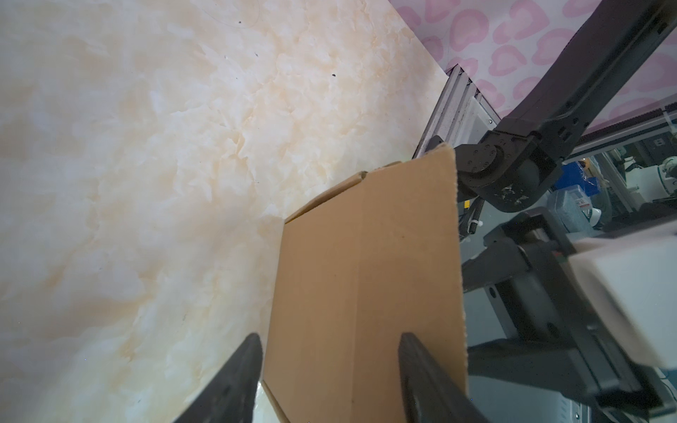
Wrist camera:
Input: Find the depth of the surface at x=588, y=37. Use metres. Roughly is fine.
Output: 0.25m
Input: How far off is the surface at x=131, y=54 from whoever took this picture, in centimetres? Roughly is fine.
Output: 23cm
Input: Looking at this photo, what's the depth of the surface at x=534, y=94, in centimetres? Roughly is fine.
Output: 27cm
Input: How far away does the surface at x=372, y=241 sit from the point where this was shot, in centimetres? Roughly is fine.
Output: 13cm
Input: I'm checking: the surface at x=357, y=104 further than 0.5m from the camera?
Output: no
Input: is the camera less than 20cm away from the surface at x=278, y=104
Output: no
